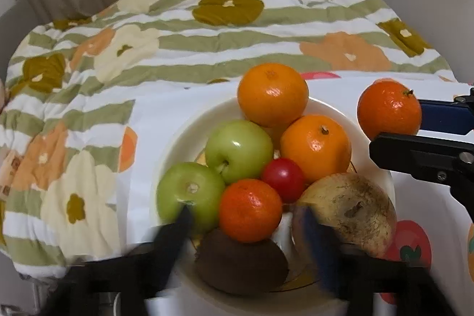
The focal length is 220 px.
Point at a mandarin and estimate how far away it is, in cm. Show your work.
Position in the image: (250, 210)
Opposite edges: (251, 178), (251, 243)
Span in the image = 243 - 178 = 65 px
Real span ≈ 4.0 cm
Distance from the camera = focal length × real span / span in the image = 220 × 4.0 / 65 = 13.5 cm
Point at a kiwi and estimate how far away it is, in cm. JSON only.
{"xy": [241, 264], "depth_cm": 13.0}
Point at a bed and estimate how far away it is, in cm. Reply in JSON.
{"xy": [212, 37], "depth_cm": 61.9}
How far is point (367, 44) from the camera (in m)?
0.571
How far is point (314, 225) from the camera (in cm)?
9.6
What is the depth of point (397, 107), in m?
0.087
